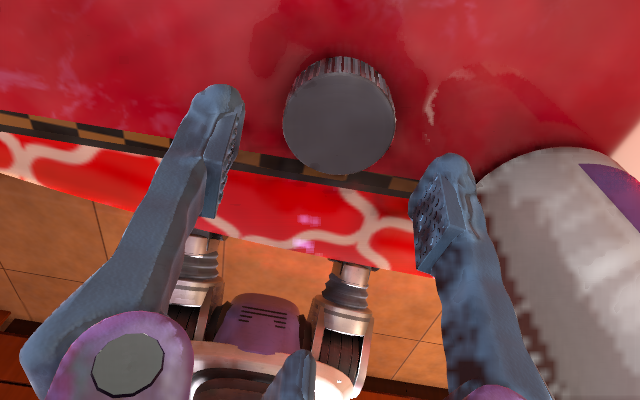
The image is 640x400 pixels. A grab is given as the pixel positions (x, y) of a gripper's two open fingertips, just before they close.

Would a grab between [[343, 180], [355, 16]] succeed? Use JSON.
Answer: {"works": true}

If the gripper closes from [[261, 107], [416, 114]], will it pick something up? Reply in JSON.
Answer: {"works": true}

